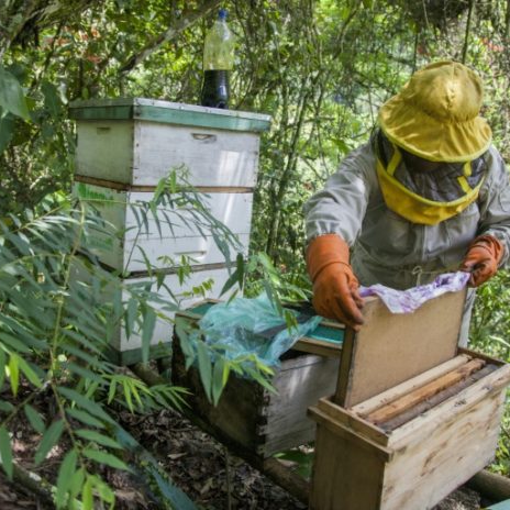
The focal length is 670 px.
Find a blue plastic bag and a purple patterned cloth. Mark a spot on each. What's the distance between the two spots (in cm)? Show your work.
Blue plastic bag: pixel (251, 329), depth: about 171.8 cm
Purple patterned cloth: pixel (416, 292), depth: about 153.7 cm
Difference across the image: about 38.4 cm
Depth difference = 171.8 - 153.7 = 18.1 cm
Distance = sqrt(difference across the image^2 + depth difference^2) = sqrt(38.4^2 + 18.1^2) = 42.5 cm
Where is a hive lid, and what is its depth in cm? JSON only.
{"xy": [168, 113], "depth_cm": 214.1}
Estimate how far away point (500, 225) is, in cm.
200.2
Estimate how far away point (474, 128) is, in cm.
184.6
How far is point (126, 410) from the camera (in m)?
2.215
